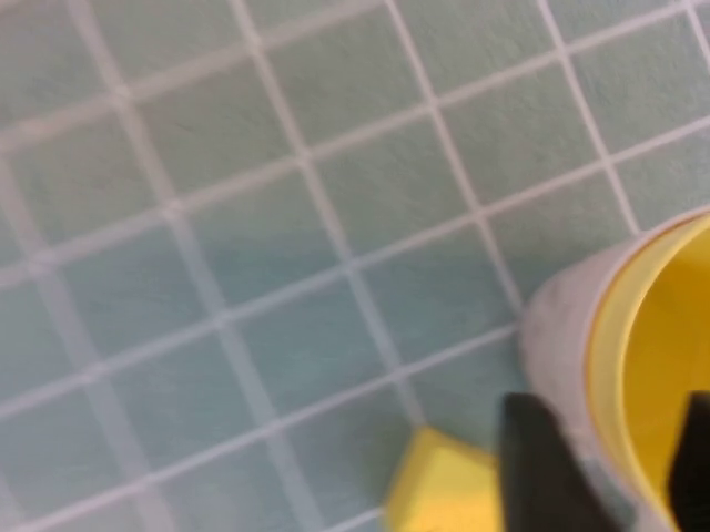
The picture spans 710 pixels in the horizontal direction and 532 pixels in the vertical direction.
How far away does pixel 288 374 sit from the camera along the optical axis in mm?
249

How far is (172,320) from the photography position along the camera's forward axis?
249 mm

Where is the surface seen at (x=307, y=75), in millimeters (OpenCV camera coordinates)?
(-18, -74, 253)

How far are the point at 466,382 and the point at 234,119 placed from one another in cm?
13.1

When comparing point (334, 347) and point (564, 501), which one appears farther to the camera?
point (334, 347)

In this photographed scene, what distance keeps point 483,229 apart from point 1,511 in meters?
0.204

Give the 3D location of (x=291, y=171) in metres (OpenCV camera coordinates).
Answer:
(-0.024, -0.038, 0.252)

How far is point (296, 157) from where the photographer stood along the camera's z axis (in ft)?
0.827

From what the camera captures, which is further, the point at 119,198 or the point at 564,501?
the point at 119,198

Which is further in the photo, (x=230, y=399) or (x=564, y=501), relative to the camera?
(x=230, y=399)

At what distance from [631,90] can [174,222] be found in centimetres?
17.9

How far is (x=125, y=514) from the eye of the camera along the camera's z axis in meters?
0.246

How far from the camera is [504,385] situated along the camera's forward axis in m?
0.250

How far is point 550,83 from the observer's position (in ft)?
0.840

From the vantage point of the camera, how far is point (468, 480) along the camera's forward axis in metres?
0.210

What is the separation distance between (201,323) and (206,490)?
6.1 centimetres

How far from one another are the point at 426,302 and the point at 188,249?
91mm

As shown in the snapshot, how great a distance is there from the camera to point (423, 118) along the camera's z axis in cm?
25.4

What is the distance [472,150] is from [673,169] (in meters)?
0.076

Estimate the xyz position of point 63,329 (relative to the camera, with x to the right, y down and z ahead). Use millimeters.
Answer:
(-107, 21, 248)

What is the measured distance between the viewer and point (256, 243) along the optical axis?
251 millimetres
